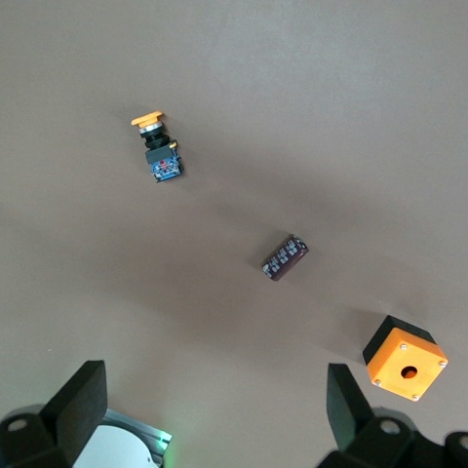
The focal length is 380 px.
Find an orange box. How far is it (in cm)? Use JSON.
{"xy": [404, 360], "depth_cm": 49.3}
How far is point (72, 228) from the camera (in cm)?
53.0
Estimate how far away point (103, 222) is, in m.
0.52
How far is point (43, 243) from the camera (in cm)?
54.2
